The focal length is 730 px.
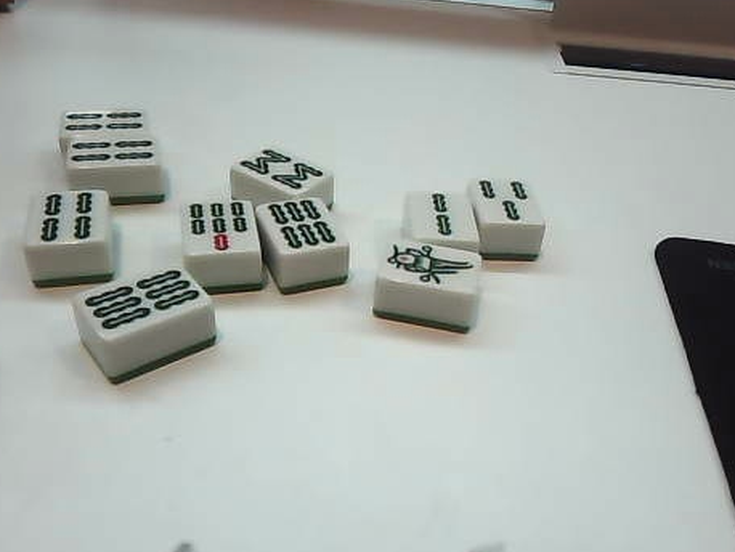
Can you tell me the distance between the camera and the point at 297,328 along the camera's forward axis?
309 mm

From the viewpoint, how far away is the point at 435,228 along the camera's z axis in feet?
1.111

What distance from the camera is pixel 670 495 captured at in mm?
249

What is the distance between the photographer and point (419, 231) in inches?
13.24

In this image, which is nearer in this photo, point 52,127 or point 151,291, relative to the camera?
point 151,291

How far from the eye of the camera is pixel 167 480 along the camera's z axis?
24.3 centimetres

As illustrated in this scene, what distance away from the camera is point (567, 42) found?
2.079 ft

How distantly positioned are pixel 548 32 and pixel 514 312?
0.409 meters

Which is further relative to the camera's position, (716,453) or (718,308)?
(718,308)

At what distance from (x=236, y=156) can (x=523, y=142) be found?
18.3cm

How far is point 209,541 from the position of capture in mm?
226

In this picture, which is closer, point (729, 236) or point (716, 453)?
point (716, 453)

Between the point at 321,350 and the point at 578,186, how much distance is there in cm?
21.0

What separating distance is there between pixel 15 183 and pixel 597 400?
30.8 cm

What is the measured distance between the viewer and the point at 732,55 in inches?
25.15

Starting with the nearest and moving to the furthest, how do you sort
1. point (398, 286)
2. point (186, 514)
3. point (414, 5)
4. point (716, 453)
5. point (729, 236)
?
point (186, 514) < point (716, 453) < point (398, 286) < point (729, 236) < point (414, 5)

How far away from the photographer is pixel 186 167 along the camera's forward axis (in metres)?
0.415

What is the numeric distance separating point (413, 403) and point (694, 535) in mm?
106

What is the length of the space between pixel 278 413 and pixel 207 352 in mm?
44

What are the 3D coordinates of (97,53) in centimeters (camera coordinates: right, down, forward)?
(-19.4, -15.9, 54.0)

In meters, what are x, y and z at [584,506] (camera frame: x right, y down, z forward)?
(0.074, 0.078, 0.243)

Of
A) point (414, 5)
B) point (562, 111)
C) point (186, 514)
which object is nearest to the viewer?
point (186, 514)

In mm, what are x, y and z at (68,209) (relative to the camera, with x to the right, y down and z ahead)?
(-132, -29, 331)
